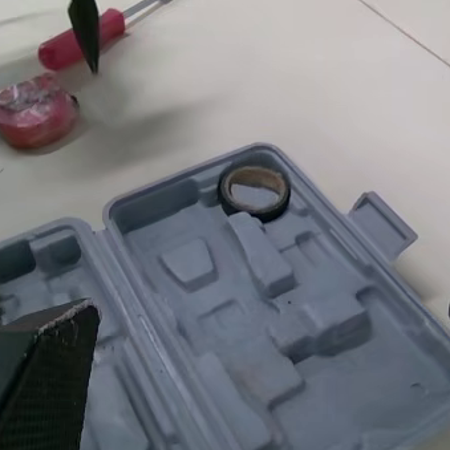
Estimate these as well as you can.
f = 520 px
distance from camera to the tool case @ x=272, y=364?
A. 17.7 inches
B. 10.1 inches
B.
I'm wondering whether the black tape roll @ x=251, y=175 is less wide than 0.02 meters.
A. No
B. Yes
A.
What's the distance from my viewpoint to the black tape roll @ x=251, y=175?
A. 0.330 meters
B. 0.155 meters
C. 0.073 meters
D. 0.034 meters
A.
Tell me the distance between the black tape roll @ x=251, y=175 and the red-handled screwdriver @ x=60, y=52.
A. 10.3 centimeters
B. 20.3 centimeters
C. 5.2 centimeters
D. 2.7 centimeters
B.
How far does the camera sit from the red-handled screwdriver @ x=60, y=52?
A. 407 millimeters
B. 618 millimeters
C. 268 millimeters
A.
